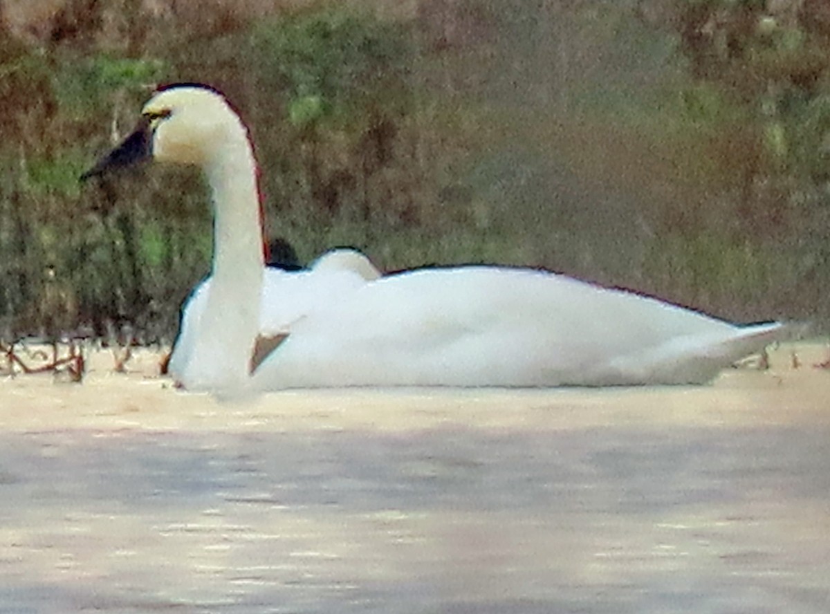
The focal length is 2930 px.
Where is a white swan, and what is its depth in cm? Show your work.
Location: (413, 303)
Edges: (90, 173), (712, 377)
Size in pixels = √((712 − 90)² + (377 − 173)²) = 655 px
True size ≈ 78.0 cm
Depth = focal length × true size ÷ size in pixels = 2930 × 78.0 ÷ 655 = 348.9 cm
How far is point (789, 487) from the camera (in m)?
3.308
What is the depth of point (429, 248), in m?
3.517
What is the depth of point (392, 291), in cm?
350.0
